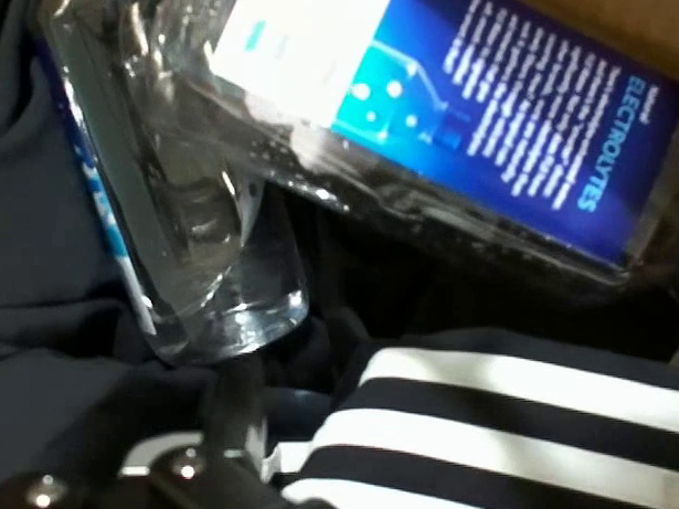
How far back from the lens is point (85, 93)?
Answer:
About 10.2 inches
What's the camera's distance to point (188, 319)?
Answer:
About 11.3 inches
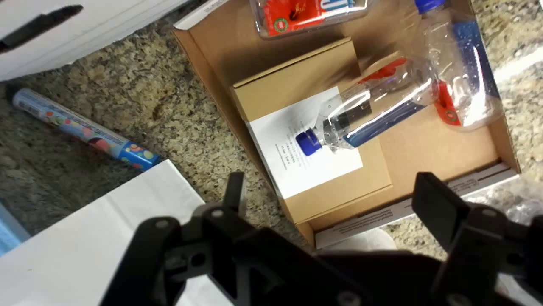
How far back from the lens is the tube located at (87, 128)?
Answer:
About 18.7 inches
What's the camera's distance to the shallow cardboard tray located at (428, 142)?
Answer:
About 18.1 inches
